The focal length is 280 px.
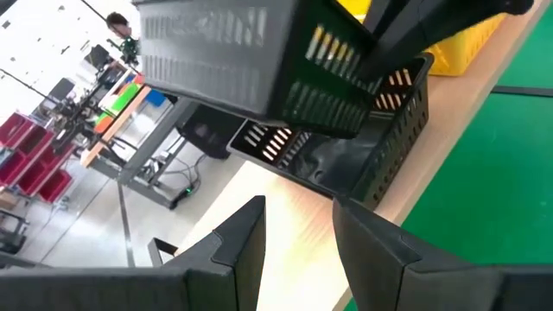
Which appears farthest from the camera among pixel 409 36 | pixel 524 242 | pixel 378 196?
pixel 524 242

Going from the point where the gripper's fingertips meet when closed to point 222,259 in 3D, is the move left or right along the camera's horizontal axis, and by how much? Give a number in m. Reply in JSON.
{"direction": "left", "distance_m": 0.022}

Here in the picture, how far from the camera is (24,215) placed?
5.058 m

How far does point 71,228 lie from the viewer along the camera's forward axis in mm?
4440

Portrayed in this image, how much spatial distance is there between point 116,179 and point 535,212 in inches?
108.96

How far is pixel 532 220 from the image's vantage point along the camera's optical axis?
259 millimetres

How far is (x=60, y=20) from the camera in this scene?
12.291 feet

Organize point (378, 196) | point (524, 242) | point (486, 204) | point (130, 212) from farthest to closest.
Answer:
point (130, 212)
point (486, 204)
point (524, 242)
point (378, 196)

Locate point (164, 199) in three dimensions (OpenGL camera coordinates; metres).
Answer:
(-1.112, -0.408, -2.717)

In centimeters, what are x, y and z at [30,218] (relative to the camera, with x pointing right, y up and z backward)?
(-461.3, -111.6, -514.3)

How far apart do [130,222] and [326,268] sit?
3543mm

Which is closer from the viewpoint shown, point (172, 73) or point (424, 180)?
point (172, 73)

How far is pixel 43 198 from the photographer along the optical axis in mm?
5046

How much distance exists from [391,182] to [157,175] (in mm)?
2900

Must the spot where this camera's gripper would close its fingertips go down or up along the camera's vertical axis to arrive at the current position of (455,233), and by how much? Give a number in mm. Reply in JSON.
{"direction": "down", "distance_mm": 61}

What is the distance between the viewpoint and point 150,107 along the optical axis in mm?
4822

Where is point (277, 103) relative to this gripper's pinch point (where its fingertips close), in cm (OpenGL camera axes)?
(-1.0, 4.1, -0.5)

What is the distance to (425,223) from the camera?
318 mm

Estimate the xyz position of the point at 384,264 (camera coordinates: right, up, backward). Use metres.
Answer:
(0.026, -0.026, -0.069)

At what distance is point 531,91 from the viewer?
1.070 ft

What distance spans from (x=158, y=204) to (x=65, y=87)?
232.2 cm

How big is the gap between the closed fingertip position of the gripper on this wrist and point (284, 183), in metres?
0.167

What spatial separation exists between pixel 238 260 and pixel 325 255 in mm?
158

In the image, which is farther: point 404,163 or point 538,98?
point 538,98

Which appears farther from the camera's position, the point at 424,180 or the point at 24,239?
the point at 24,239

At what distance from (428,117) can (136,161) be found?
2.692 metres

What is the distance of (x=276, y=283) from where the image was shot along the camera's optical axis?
0.717 feet
